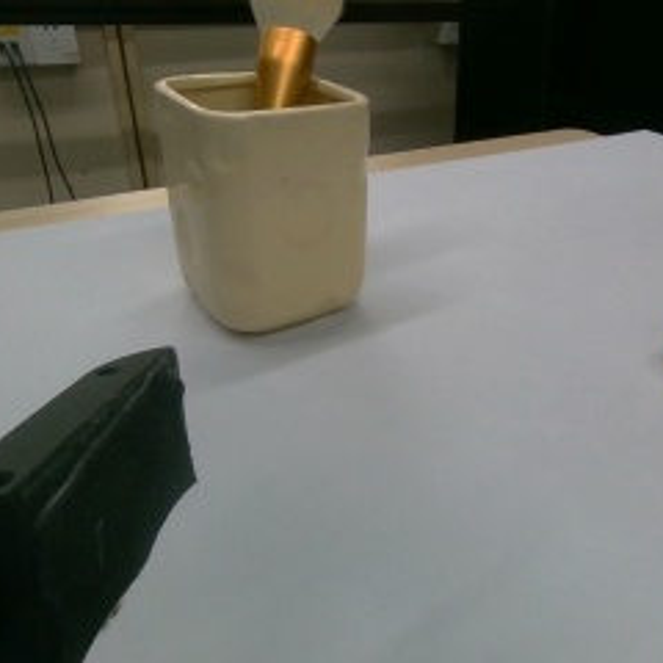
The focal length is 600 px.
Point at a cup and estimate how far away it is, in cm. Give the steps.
Position in the image: (266, 200)
Opposite edges: (262, 111), (262, 332)
Size in pixels = 332 - 111 = 221 px
Physical size ≈ 10.4 cm
Depth = focal length × physical size / size in pixels = 600 × 10.4 / 221 = 28.2 cm
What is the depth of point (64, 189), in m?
1.366
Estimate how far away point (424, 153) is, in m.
0.653
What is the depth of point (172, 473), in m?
0.087
